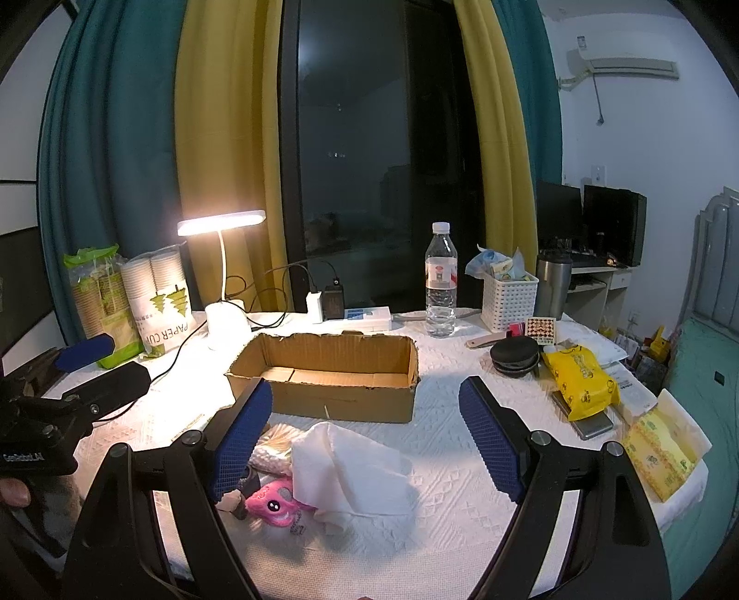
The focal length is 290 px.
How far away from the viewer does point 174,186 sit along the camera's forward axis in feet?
1.999

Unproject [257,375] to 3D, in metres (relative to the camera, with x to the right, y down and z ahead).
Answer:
(-0.181, 0.124, 0.441)

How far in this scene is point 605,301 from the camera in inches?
47.75

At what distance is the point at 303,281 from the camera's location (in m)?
0.953

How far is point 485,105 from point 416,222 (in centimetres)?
56.8

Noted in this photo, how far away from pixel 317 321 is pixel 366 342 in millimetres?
184

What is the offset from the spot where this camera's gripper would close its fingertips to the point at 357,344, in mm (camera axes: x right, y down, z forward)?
(-14, 31, 316)

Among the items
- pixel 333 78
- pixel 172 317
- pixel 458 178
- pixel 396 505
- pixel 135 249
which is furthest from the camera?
pixel 458 178

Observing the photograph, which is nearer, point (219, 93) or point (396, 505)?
point (396, 505)

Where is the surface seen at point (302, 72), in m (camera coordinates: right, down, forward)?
(-0.218, -0.799, 0.737)

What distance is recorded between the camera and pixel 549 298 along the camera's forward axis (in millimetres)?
529

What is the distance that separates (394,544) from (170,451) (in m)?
0.237

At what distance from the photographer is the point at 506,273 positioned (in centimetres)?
51.8

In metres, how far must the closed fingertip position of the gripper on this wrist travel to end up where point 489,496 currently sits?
0.232

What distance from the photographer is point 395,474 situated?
0.828 ft

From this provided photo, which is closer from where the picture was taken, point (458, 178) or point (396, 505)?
point (396, 505)

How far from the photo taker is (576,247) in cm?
141.9

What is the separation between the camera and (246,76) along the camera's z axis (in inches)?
22.42

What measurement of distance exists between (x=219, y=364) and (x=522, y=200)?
3.747 ft

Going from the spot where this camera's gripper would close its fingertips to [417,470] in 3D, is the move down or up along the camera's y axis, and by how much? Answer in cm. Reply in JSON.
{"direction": "down", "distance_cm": 15.3}

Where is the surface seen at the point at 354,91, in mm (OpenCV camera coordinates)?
(-40, -780, 846)

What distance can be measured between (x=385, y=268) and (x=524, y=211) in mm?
619

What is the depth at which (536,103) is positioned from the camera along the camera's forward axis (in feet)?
3.619

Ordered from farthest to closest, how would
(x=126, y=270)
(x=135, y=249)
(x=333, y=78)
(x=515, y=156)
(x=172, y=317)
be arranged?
(x=515, y=156)
(x=333, y=78)
(x=135, y=249)
(x=172, y=317)
(x=126, y=270)

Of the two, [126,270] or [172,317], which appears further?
[172,317]

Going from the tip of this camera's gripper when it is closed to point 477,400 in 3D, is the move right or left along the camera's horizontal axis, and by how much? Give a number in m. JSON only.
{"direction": "right", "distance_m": 0.042}

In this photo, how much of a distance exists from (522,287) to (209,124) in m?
0.814
